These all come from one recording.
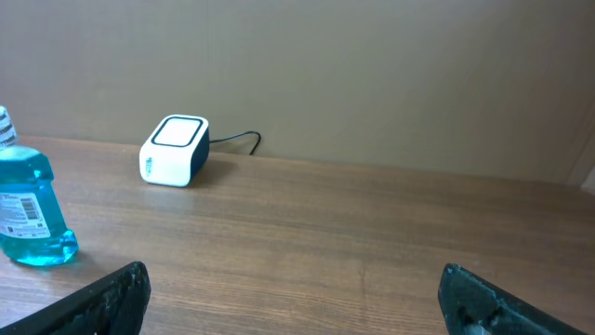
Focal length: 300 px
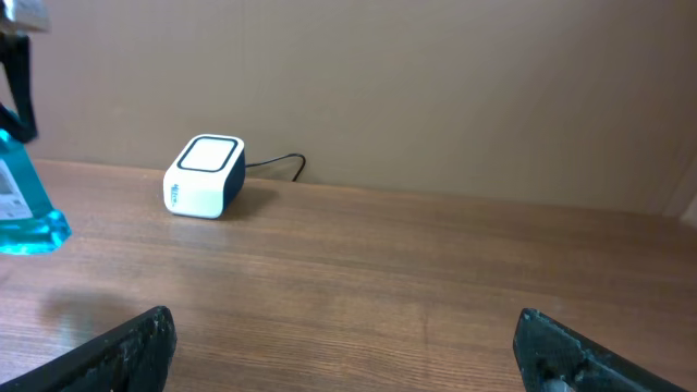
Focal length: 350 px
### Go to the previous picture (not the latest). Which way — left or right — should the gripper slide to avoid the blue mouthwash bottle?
right

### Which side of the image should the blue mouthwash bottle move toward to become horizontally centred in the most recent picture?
right

